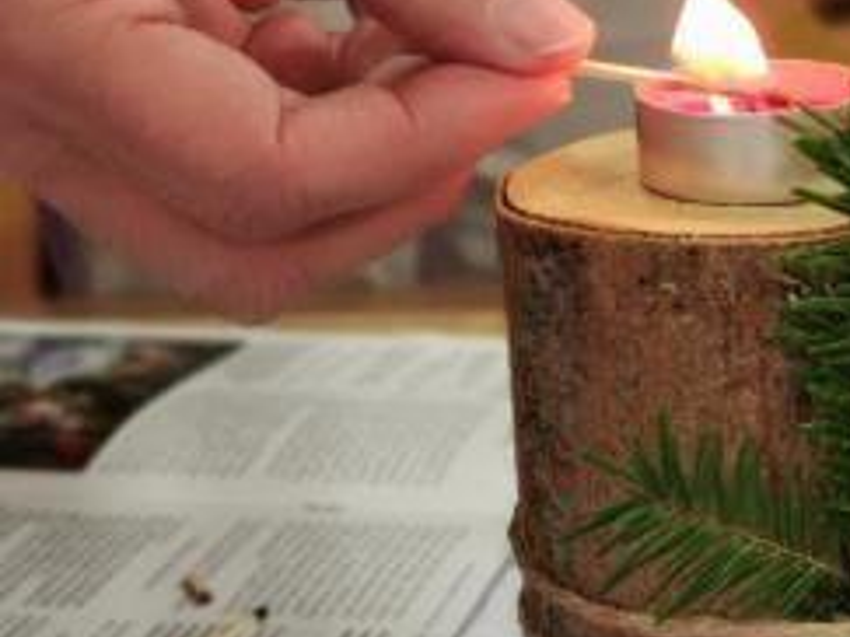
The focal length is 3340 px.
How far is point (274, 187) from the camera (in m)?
0.552
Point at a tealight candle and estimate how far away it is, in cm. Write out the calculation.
Location: (732, 110)
Endpoints: (662, 194), (771, 61)
Apparent size = sqrt((771 - 662)**2 + (194 - 61)**2) = 172 px
True size ~ 2.6 cm
Distance = focal length * true size / apparent size = 3340 * 2.6 / 172 = 50.5 cm
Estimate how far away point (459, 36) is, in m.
0.551
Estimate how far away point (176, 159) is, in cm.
54.9
